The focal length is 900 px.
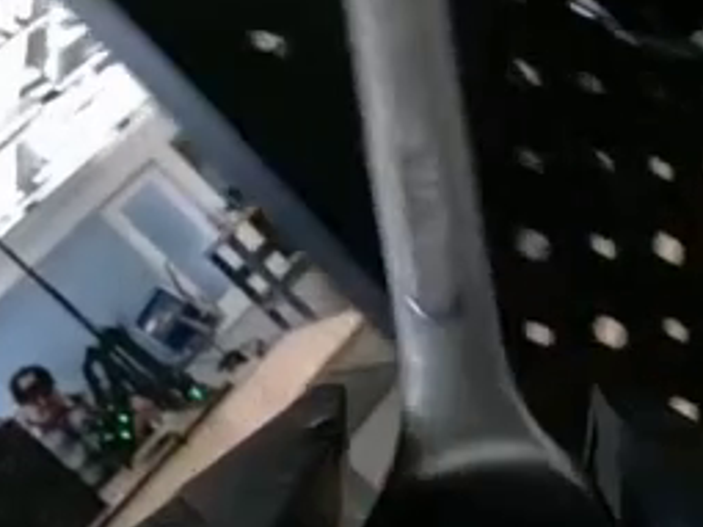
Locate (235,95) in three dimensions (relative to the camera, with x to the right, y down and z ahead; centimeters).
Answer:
(-1.9, -2.8, 15.2)

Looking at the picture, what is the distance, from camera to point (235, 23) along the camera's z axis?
0.156m

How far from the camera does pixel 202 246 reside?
12.403 feet

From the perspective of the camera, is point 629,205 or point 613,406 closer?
point 613,406

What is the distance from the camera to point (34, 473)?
2.869 metres

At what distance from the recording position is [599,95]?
0.193 metres

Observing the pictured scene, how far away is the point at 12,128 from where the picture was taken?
163.92 inches

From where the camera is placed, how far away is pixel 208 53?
0.498 feet

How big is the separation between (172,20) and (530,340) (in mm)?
90

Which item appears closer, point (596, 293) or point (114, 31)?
point (114, 31)

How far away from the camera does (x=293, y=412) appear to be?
0.096 meters

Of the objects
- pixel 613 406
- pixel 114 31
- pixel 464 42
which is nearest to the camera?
pixel 613 406

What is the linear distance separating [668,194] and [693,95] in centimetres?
2.6

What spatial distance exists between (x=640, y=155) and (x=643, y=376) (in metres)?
0.049

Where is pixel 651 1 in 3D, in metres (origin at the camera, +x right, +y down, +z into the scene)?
(0.070, -0.060, 0.203)

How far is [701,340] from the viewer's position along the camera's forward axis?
19.3 centimetres

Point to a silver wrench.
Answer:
[423,263]

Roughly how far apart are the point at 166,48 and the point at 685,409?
128 mm
